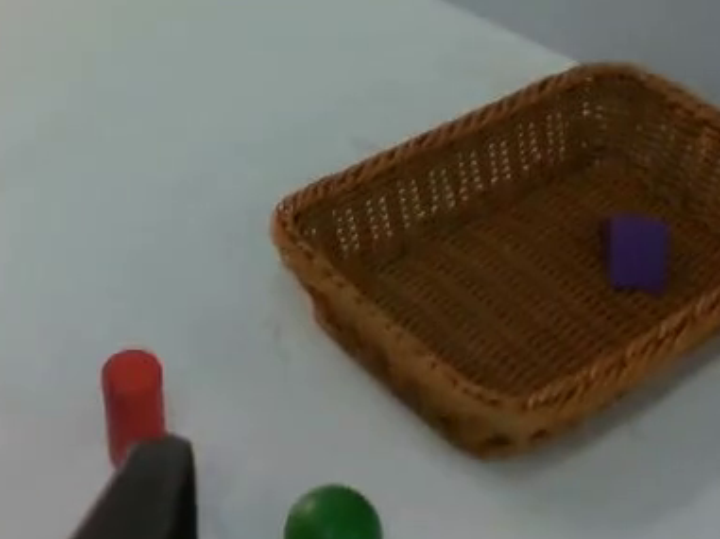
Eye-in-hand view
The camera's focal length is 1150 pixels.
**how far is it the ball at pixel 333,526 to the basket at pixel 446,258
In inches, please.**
9.2

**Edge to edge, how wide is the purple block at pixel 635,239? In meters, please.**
0.034

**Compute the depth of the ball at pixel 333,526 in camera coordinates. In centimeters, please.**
50.2

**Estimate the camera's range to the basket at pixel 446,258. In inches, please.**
27.2

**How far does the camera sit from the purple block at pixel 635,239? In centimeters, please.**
67.0

